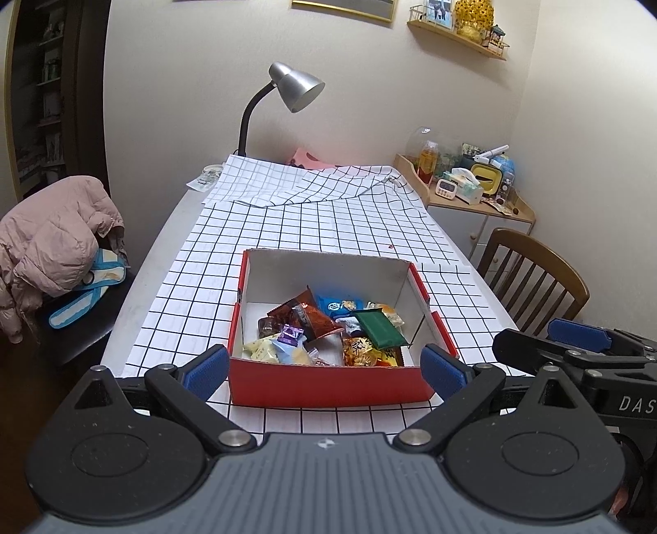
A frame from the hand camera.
Query: What's the distance to the cluttered cabinet seen at (464, 185) from the camera position?
[A] 665 millimeters
[B] 1054 millimeters
Result: B
Query: Under 320 millimeters from the camera, pixel (118, 70)?
[A] No
[B] Yes
Result: A
Query: Camera-to-grey desk lamp seen at (296, 88) range?
[A] 3710 millimeters
[B] 1695 millimeters
[C] 775 millimeters
Result: C
Query: Distance from pixel (314, 185) to the wooden chair seen at (534, 271)?
[A] 890 millimeters
[B] 448 millimeters
Result: A
